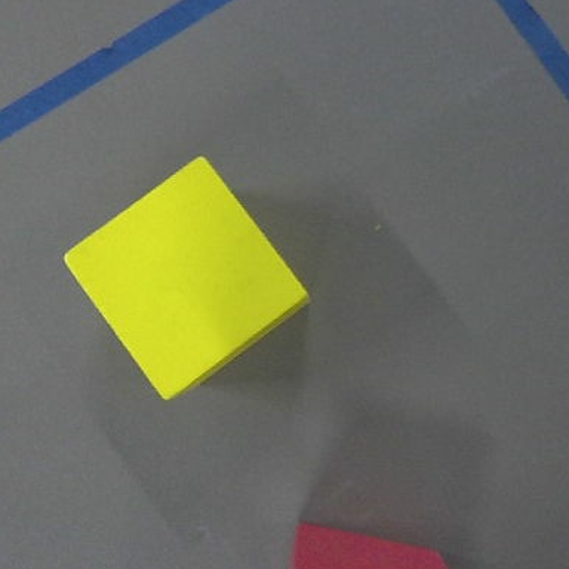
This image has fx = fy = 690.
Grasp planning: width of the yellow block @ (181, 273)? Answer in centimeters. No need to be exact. 5 centimeters
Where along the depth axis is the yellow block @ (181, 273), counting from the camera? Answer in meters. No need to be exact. 0.19 meters
